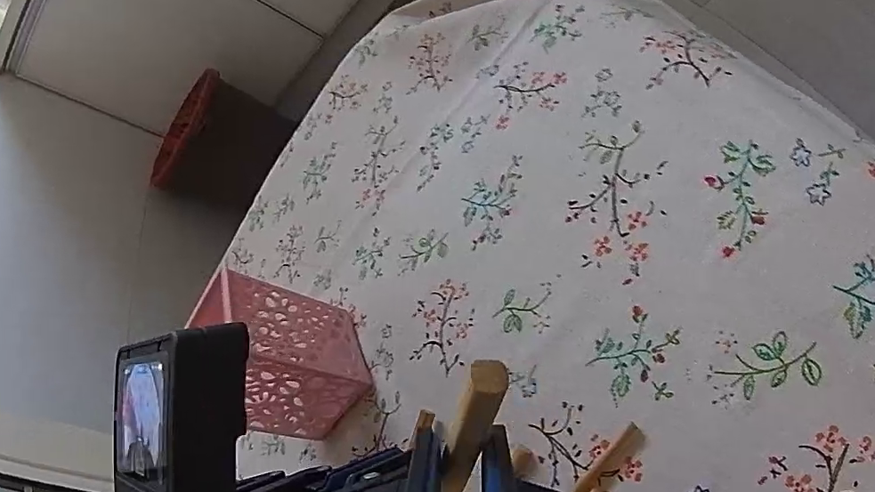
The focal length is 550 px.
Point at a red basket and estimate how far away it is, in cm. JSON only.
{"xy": [301, 358], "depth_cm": 31.3}
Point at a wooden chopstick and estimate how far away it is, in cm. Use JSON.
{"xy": [476, 404], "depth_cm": 11.0}
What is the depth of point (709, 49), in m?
0.240
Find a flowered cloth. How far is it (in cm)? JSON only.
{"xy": [736, 258], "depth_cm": 20.2}
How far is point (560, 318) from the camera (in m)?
0.258
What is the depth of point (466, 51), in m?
0.372
